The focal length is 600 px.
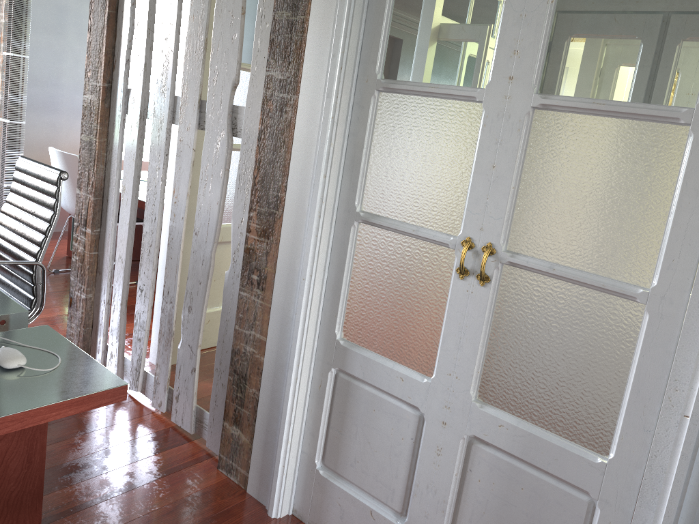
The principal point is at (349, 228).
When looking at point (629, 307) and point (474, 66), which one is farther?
point (474, 66)

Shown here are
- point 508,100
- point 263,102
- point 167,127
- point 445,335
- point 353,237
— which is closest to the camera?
point 508,100

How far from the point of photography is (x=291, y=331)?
2051 mm

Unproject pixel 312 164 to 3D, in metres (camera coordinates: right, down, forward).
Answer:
(-0.12, -0.21, 1.97)

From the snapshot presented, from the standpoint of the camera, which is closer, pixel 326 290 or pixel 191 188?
pixel 326 290

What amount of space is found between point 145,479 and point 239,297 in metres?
0.76

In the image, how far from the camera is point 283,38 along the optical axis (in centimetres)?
203

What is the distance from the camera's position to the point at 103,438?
2450mm

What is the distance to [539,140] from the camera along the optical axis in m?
1.54

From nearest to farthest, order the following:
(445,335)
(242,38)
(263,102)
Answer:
1. (445,335)
2. (263,102)
3. (242,38)

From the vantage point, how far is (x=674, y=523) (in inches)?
51.2

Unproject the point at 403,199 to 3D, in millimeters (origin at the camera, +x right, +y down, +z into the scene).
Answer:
(163, -86, 1818)

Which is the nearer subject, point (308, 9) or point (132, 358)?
point (308, 9)

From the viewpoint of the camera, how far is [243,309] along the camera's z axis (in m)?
2.22

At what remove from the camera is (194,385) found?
2.51 meters

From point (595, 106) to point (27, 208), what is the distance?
7.61ft

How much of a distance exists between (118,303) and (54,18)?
11.4ft

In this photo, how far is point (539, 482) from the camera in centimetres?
157

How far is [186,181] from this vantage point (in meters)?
2.48

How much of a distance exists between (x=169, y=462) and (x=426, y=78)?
1743 millimetres

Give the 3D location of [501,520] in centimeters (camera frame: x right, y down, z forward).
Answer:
(41, 80, 165)

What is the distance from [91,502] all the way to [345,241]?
4.11 feet

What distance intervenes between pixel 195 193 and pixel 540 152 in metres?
1.99
